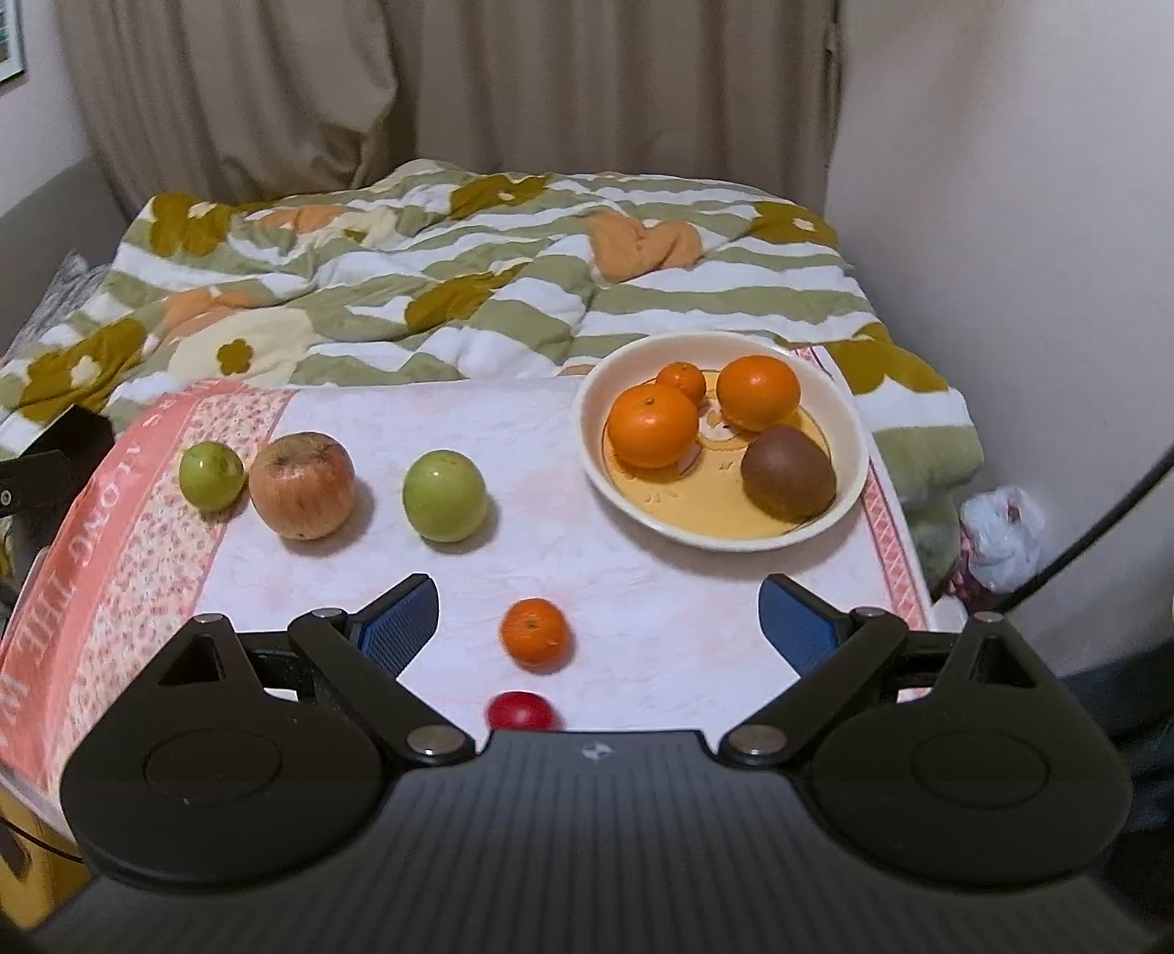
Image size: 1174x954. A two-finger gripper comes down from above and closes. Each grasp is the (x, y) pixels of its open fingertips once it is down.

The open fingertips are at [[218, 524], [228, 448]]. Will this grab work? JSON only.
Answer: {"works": true}

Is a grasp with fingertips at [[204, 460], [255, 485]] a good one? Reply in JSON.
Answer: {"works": true}

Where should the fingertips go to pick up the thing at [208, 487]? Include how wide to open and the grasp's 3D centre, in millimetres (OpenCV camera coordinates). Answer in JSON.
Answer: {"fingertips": [[173, 506], [260, 476]], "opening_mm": 82, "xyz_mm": [-281, 26, 337]}

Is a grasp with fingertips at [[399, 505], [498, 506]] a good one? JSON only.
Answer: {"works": true}

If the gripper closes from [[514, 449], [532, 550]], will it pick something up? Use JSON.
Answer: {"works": false, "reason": "misses"}

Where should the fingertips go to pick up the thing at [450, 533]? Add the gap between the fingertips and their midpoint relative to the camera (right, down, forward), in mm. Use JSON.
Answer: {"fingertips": [[393, 526], [503, 487]], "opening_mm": 73, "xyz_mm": [-89, 31, 328]}

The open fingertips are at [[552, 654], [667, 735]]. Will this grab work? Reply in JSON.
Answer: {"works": false, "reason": "finger_hits_object"}

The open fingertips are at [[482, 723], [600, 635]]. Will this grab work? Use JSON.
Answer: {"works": false, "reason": "slips"}

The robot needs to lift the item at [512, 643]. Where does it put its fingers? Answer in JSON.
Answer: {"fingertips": [[484, 651], [586, 627]]}

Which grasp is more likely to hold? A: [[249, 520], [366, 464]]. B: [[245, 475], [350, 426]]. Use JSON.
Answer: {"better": "A", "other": "slips"}

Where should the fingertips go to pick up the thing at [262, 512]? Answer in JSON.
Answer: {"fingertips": [[251, 525], [361, 453]]}

